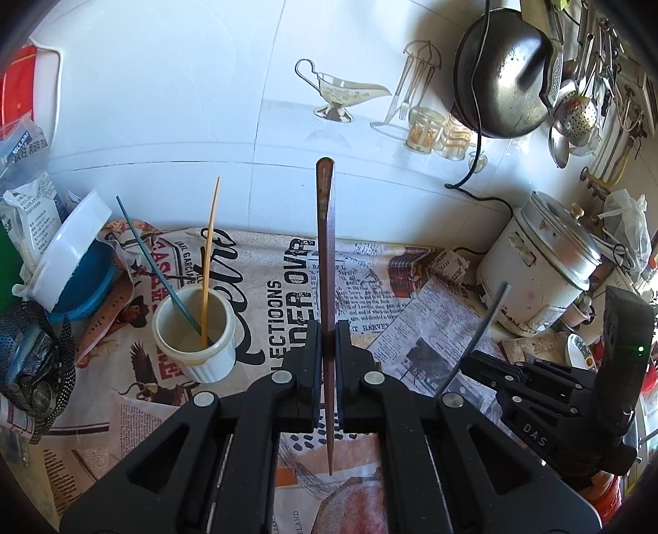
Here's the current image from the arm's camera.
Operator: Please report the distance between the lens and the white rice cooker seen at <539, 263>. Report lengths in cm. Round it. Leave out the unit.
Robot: 35
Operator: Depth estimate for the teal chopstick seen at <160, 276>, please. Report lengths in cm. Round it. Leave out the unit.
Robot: 22
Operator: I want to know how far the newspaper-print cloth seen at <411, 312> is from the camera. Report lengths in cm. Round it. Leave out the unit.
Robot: 43
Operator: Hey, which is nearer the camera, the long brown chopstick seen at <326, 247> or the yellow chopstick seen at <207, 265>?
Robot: long brown chopstick
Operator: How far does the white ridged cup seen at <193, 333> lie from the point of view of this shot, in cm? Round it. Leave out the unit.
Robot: 26
